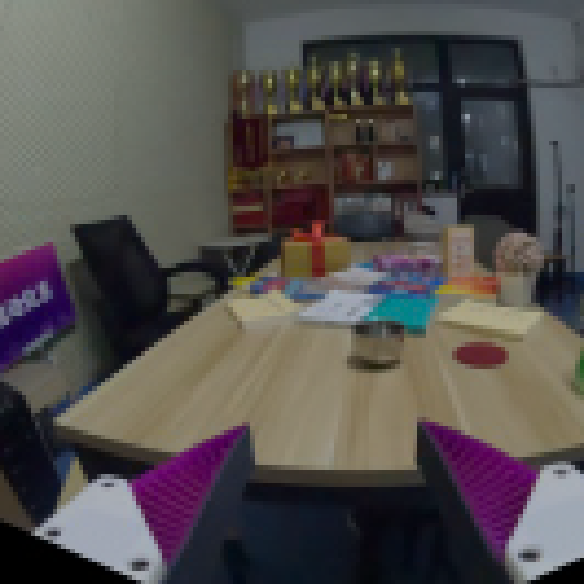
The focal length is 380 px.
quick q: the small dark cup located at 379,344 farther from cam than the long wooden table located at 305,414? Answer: Yes
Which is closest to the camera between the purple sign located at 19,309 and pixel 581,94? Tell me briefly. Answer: The purple sign located at 19,309.
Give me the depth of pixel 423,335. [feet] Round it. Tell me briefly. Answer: Roughly 2 ft.
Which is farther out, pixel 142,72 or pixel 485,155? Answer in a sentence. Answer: It would be pixel 485,155.
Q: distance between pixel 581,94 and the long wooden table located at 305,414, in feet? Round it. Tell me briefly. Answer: Looks like 14 ft.
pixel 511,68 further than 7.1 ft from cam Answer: Yes
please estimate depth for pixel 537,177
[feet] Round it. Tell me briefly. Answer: 10 ft, roughly.
